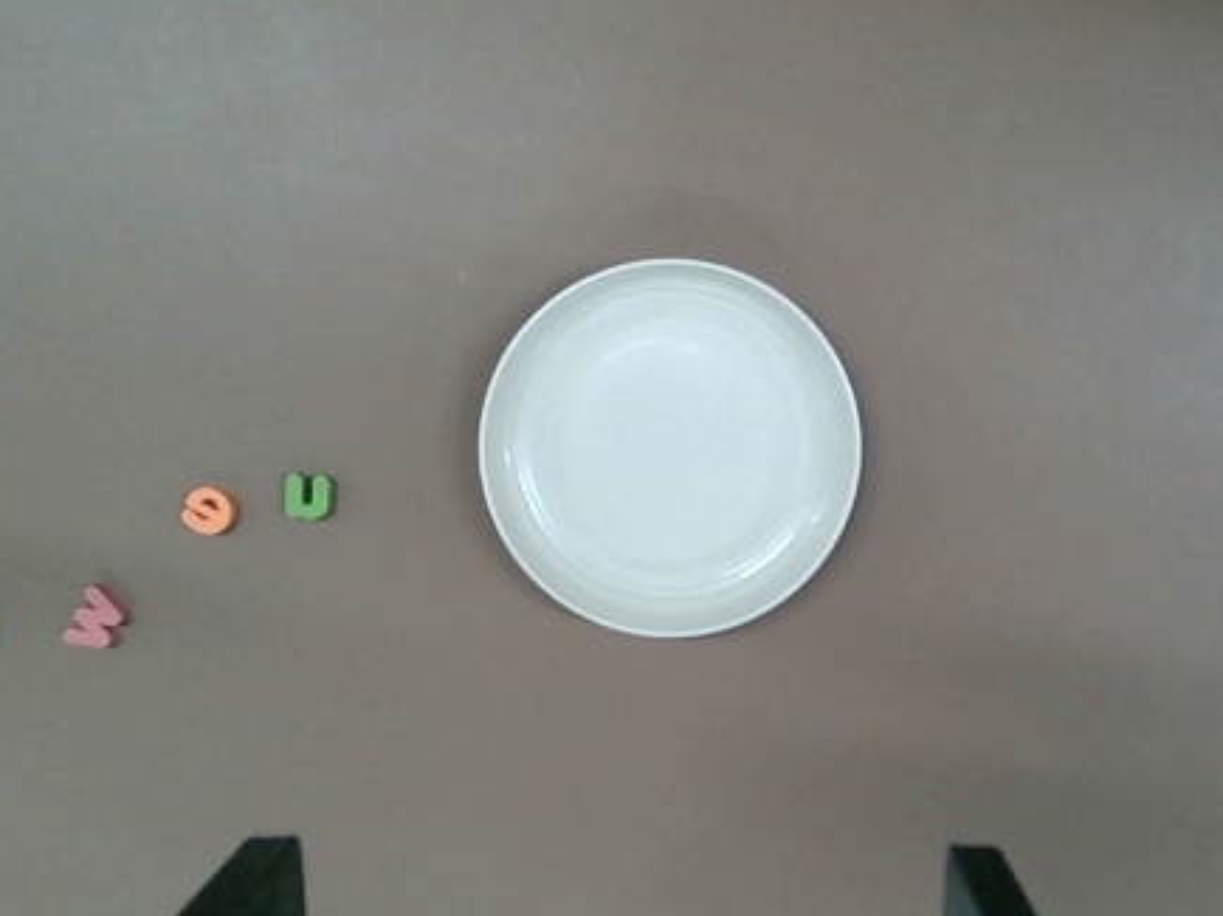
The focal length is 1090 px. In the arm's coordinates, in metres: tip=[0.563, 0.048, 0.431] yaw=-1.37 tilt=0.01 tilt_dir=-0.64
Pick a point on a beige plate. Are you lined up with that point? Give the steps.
Beige plate: at (672, 449)
Where the gripper would land: (674, 495)
Offset right in the picture ≈ -0.001 m
Offset up in the picture ≈ 0.025 m
Picture right, in the arm's axes = (cos(yaw), sin(yaw)) = (cos(-1.37), sin(-1.37)) = (0.199, -0.980)
Picture up, in the arm's axes = (-sin(yaw), cos(yaw)) = (0.980, 0.199)
Move = offset right × picture right + offset up × picture up = -0.001 × (0.199, -0.980) + 0.025 × (0.980, 0.199) = (0.024, 0.006) m
New position = tip + move = (0.563, 0.048) + (0.024, 0.006) = (0.587, 0.054) m
Length of the move = √(0.024² + 0.006²) = 0.025 m
Lined up (within 0.02 m)? 0.025 ≥ 0.02, so no
